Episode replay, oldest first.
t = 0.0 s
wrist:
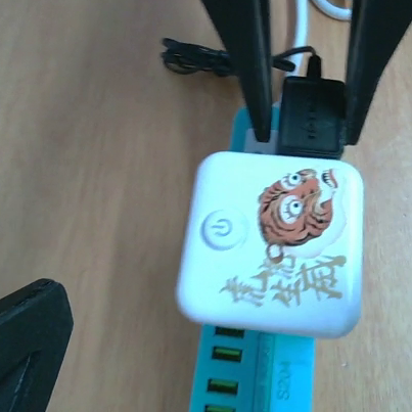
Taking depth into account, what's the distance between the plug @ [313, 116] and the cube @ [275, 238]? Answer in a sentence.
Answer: It comes to 5.4 cm.
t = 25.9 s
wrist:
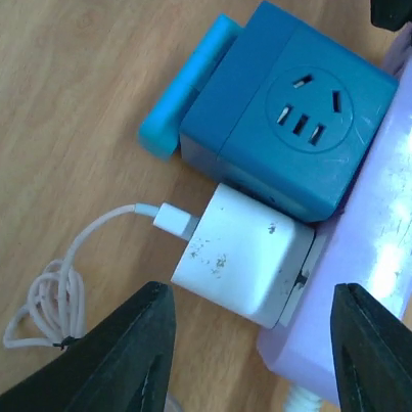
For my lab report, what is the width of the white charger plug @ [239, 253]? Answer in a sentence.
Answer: I'd put it at 4.0 cm.
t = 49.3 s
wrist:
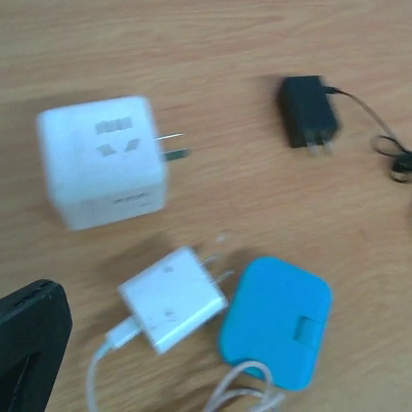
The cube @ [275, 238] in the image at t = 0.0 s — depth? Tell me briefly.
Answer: About 12.5 cm from the camera.
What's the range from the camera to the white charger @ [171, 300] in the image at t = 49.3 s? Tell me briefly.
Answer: Approximately 21.1 cm.
